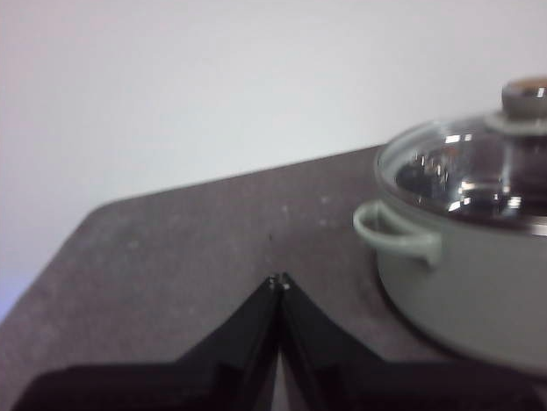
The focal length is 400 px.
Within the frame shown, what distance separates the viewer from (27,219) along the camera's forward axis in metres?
0.799

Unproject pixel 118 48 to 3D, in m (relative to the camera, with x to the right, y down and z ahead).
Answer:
(-0.271, -0.275, 0.708)

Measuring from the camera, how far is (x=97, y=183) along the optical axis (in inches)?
31.40

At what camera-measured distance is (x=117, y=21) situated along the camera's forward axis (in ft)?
2.267

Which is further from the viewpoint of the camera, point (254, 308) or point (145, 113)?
point (145, 113)

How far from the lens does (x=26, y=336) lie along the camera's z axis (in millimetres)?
464

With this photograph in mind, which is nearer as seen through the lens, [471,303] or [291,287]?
[291,287]

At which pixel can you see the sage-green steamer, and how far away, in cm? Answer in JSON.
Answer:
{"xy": [465, 294], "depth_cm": 27.0}

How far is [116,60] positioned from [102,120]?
114 millimetres

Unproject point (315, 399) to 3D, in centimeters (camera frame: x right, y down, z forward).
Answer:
(0.8, 3.6, 7.4)

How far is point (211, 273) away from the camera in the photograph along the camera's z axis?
1.660ft

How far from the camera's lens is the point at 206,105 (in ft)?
2.500

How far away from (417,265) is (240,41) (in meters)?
0.571

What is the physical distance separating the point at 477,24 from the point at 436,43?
78 mm

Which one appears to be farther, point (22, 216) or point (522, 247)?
point (22, 216)

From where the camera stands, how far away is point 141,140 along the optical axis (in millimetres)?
776

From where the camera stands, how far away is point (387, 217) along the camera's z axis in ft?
1.020

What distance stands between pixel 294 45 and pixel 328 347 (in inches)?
28.49
